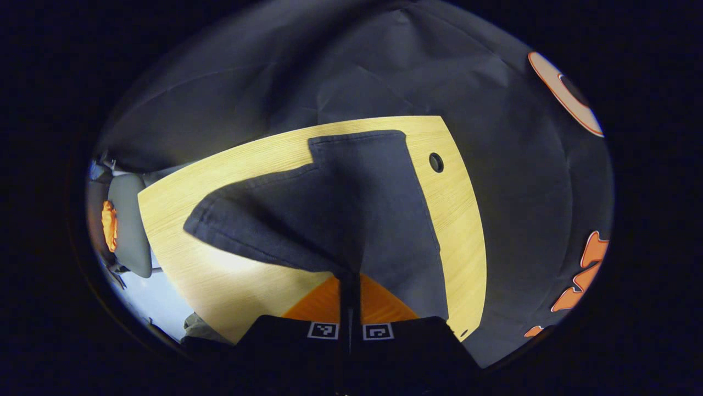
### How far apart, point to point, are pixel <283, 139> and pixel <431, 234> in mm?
380

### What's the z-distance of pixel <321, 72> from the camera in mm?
460

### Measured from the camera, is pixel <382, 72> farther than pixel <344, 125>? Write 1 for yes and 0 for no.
1

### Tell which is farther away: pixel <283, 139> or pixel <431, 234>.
pixel <431, 234>

